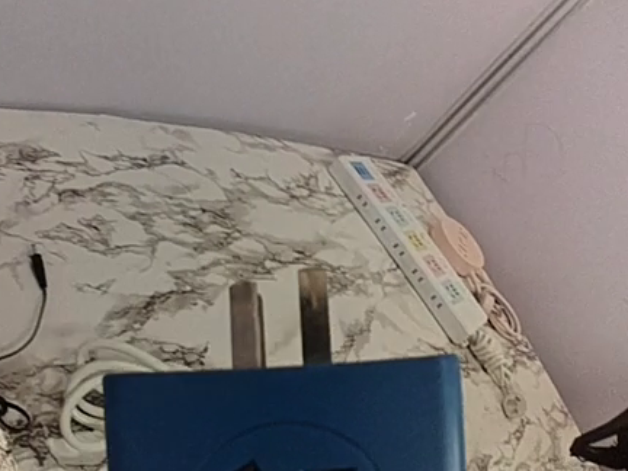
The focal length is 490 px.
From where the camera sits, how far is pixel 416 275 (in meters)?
0.629

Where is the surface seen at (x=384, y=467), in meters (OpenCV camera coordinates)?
(0.011, 0.035, 0.068)

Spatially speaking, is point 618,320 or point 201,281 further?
point 618,320

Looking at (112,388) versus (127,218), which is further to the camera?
(127,218)

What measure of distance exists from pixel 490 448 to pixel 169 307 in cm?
40.2

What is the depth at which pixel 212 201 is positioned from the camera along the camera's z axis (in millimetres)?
498

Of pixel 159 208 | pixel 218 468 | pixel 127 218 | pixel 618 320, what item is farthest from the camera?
pixel 618 320

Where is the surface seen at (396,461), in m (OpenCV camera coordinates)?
(0.013, 0.034, 0.069)

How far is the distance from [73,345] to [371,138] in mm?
628

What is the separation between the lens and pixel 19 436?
24.1 centimetres

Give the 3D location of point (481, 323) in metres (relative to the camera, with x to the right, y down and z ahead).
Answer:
(0.228, 0.116, 0.633)

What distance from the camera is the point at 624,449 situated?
0.325 metres

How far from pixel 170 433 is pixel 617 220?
0.829m

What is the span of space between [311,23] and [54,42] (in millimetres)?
292

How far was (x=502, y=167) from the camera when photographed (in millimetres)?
844

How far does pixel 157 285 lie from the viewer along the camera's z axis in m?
0.385

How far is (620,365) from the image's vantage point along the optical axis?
697mm

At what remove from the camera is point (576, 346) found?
0.750 metres

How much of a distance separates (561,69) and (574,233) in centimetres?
28.7

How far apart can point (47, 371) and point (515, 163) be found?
796 mm

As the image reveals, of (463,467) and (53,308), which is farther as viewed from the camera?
(53,308)

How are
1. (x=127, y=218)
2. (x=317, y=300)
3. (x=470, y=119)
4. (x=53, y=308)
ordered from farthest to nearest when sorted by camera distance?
(x=470, y=119)
(x=127, y=218)
(x=53, y=308)
(x=317, y=300)

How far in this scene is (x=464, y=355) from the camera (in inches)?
23.83
